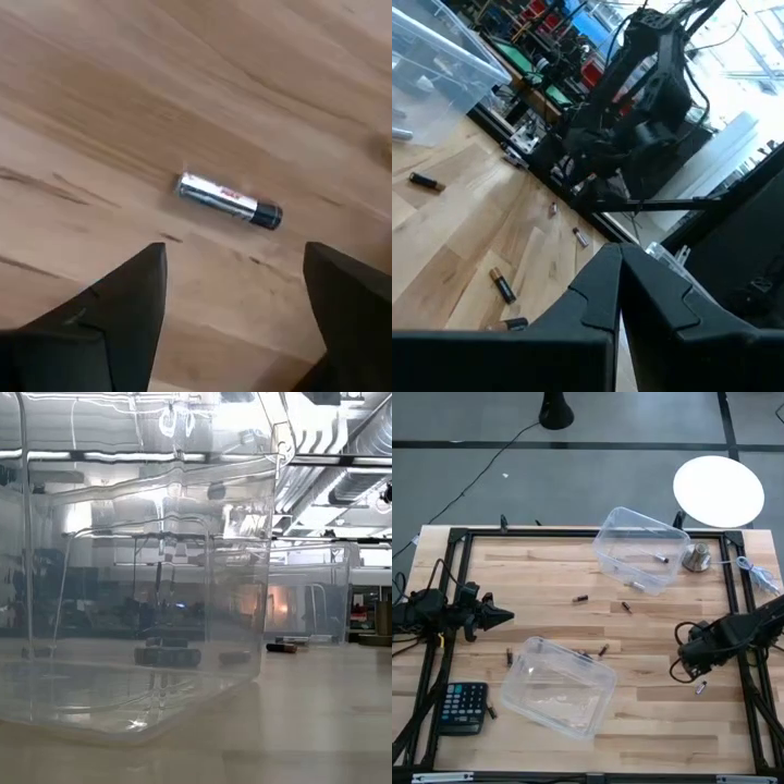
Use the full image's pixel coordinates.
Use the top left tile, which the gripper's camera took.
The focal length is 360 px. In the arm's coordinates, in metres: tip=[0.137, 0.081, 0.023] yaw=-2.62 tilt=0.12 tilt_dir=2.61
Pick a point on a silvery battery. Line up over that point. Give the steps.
Silvery battery: pixel (227, 202)
Going straight down, the gripper lands at: (230, 210)
Offset right in the image ≈ -0.002 m
Offset up in the image ≈ 0.003 m
Image right, in the arm's axes = (cos(yaw), sin(yaw)) = (cos(-2.62), sin(-2.62)) = (-0.867, -0.498)
Image up, in the arm's axes = (-sin(yaw), cos(yaw)) = (0.498, -0.867)
Move = offset right × image right + offset up × image up = -0.002 × (-0.867, -0.498) + 0.003 × (0.498, -0.867) = (0.003, -0.002) m
New position = tip + move = (0.137, 0.081) + (0.003, -0.002) = (0.140, 0.079) m
Length of the move = √(0.003² + (-0.002)²) = 0.004 m
Lined up to begin with (within 0.02 m)? 0.004 < 0.02, so yes
